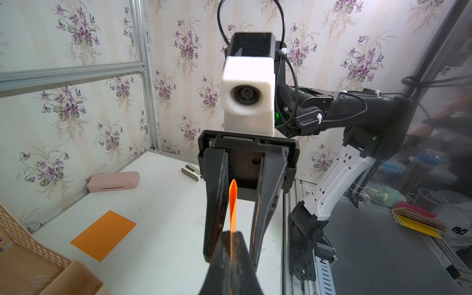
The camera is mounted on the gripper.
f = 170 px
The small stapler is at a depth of 73.5 cm.
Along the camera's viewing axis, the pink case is 63.9 cm out.
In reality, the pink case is 7.1 cm wide.
